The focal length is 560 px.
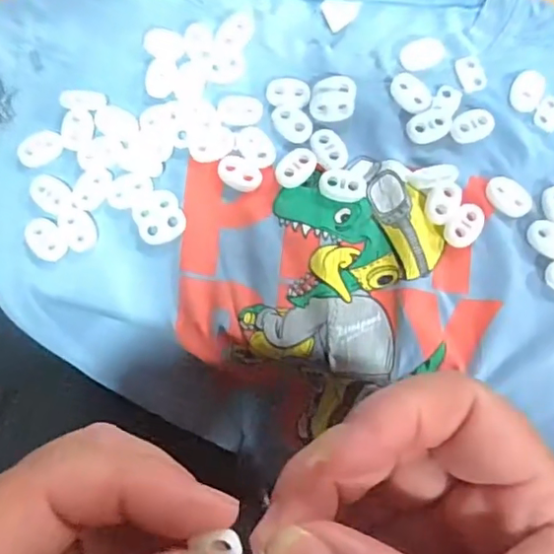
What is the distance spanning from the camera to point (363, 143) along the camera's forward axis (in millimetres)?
279

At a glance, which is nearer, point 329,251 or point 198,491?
point 198,491

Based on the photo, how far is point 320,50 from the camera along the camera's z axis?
0.296 m

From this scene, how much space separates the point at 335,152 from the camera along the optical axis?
10.87 inches

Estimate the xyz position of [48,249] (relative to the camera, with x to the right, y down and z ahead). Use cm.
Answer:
(-10.6, -1.3, 26.1)

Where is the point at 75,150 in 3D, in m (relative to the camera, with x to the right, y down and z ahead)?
(-0.100, -0.063, 0.277)

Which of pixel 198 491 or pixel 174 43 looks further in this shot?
pixel 174 43

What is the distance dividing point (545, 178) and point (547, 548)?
0.200 metres

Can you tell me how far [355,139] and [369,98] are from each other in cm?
2.4

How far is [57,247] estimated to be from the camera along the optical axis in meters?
0.262

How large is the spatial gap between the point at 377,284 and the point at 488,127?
0.328 ft

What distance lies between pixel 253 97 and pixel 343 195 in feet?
0.231

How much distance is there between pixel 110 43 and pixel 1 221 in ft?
0.364

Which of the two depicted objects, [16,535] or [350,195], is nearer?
[16,535]

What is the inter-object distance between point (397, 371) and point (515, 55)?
0.180 meters

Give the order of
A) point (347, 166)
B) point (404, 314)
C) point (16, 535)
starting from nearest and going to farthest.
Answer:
point (16, 535), point (404, 314), point (347, 166)

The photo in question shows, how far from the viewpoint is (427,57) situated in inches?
11.55

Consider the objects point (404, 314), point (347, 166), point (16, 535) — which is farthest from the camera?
point (347, 166)

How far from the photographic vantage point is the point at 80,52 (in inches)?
11.65

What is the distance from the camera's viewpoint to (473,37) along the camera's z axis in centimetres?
29.9

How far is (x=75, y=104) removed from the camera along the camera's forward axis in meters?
0.282

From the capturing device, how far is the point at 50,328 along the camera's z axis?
265 mm

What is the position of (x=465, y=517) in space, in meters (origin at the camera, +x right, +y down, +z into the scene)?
(0.047, 0.059, 0.139)
